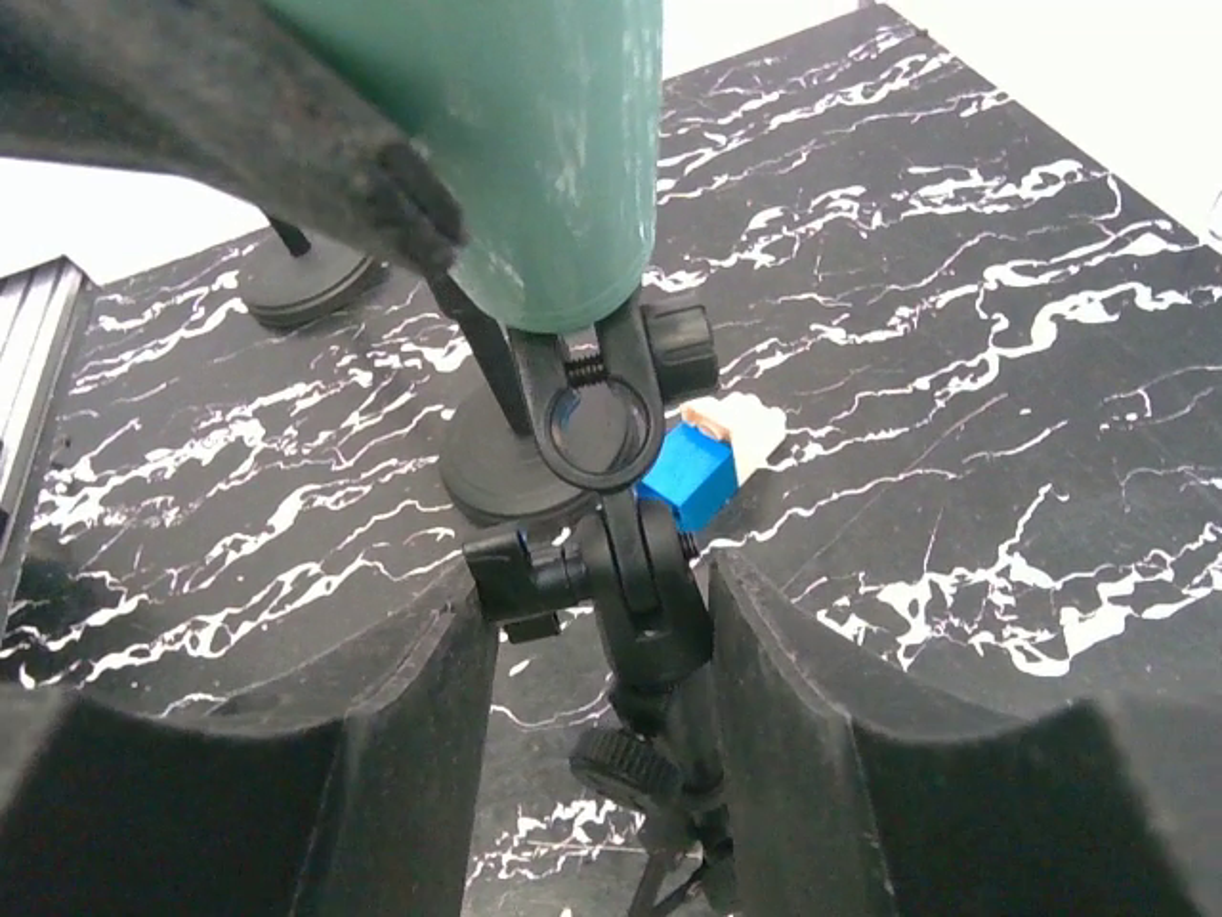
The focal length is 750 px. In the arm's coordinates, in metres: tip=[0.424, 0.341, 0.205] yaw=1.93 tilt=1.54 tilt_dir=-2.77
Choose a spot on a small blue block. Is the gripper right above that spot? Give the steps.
Small blue block: at (694, 478)
Spot straight below the gripper: (604, 565)
Offset right in the picture ~ 0.009 m
Offset up in the picture ~ 0.132 m
Picture right, in the arm's axes = (cos(yaw), sin(yaw)) = (cos(1.93), sin(1.93)) = (-0.352, 0.936)
Picture up, in the arm's axes = (-sin(yaw), cos(yaw)) = (-0.936, -0.352)
Move = offset right * picture right + offset up * picture up = 0.009 * (-0.352, 0.936) + 0.132 * (-0.936, -0.352) = (-0.127, -0.038) m
New position = tip + move = (0.424, 0.341) + (-0.127, -0.038) = (0.297, 0.303) m
Distance to move = sqrt((-0.127)**2 + (-0.038)**2) = 0.133 m
Lined up (within 0.02 m)? 0.133 >= 0.02, so no
